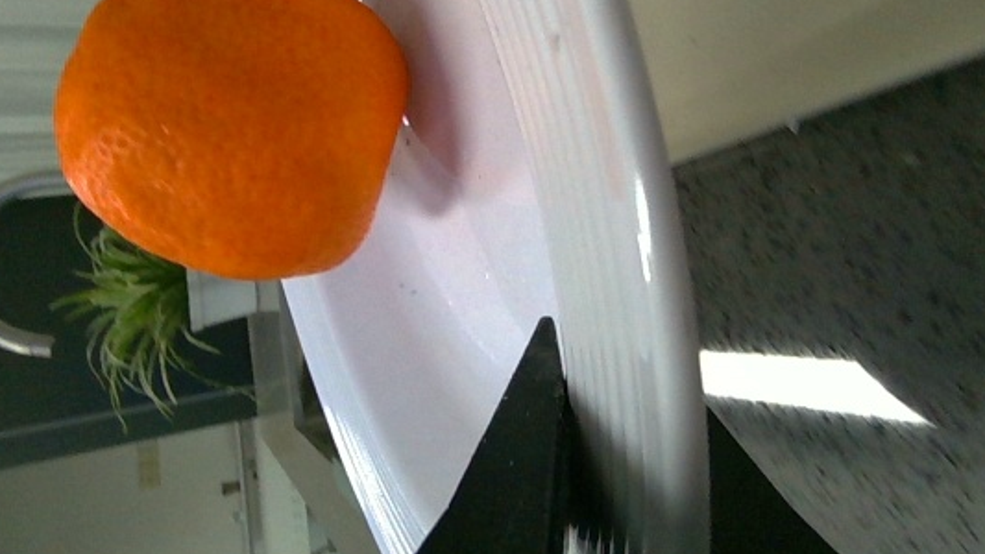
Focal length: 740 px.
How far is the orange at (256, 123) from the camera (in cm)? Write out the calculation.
True size ≈ 6.2 cm
Edges: (66, 66), (386, 162)
Size in pixels = √((386 - 66)² + (162 - 66)²) = 334 px
Depth = focal length × true size / size in pixels = 740 × 6.2 / 334 = 13.7 cm
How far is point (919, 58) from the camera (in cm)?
14.7
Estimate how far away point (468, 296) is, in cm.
17.8
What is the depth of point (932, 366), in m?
0.155
